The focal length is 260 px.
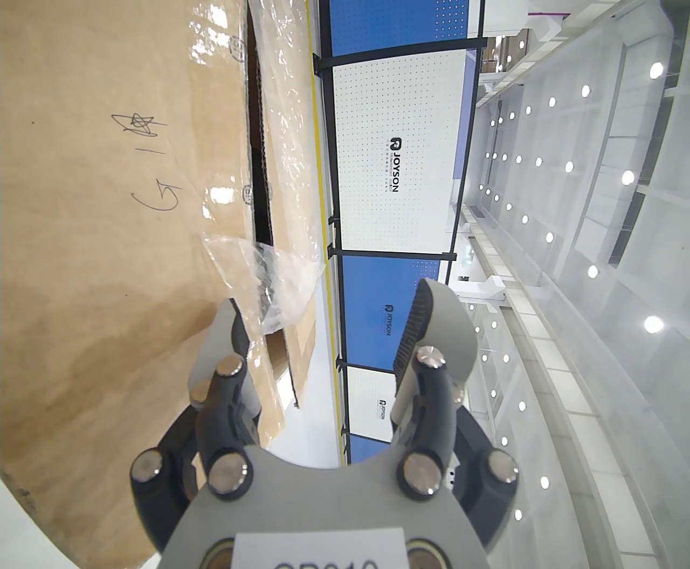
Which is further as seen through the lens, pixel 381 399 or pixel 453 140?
pixel 381 399

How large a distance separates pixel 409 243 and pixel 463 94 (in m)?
1.214

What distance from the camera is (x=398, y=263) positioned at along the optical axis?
8.362ft

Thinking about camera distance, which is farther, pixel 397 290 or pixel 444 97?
pixel 397 290

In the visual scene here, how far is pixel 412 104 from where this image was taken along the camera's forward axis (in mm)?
1918

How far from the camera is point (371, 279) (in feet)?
8.885

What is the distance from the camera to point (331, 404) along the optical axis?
313.4 centimetres

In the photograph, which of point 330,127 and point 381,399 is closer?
point 330,127

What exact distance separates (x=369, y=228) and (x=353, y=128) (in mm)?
861

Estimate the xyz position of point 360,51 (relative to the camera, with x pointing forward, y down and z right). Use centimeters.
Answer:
(184.4, -172.8, 12.6)

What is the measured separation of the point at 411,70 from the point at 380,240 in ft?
4.419

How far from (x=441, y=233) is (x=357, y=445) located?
3.415 metres

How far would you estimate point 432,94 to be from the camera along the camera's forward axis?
185.4 cm

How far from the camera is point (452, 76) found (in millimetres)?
1767

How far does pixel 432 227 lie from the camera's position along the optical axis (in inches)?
90.78

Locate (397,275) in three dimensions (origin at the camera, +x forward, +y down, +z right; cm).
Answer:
(260.3, -5.9, 54.0)

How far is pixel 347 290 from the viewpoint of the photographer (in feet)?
9.322

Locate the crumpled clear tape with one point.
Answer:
(259, 280)
